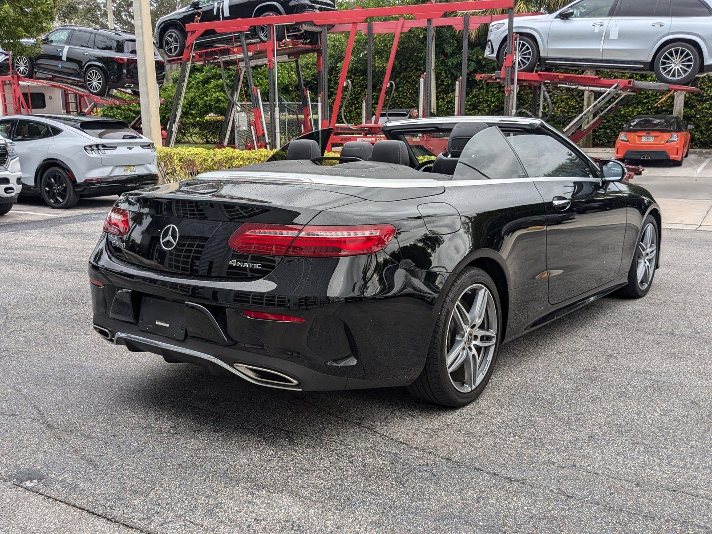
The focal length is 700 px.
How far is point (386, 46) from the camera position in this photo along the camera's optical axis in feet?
89.1

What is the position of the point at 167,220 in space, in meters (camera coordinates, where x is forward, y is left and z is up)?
(3.20, 0.85, 0.21)

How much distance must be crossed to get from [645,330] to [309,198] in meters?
2.89

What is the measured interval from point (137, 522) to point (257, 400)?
3.81 ft

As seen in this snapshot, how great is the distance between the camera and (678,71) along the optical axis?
14492 mm

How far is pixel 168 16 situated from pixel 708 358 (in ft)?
57.2

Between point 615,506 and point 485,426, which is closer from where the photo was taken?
point 615,506

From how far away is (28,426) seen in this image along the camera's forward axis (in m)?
3.26

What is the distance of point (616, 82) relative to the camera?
15625 mm

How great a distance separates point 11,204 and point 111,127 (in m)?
2.22

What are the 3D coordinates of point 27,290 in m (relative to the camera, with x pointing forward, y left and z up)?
(5.99, 2.80, -0.20)

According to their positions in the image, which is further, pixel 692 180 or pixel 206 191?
pixel 692 180

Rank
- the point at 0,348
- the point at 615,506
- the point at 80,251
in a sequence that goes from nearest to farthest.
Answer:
the point at 615,506 → the point at 0,348 → the point at 80,251

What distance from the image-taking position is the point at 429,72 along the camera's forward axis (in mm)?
13406

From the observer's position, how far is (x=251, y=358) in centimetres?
291

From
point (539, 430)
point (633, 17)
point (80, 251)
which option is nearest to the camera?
point (539, 430)

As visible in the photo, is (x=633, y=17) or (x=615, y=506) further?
(x=633, y=17)

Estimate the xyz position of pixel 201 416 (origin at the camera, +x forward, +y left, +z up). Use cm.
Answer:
(338, 74, -72)

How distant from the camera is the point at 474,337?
3518 millimetres

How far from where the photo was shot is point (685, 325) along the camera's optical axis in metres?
4.91

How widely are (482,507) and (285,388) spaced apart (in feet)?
3.03

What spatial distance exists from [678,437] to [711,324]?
211 cm

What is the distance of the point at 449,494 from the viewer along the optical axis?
2.66 meters
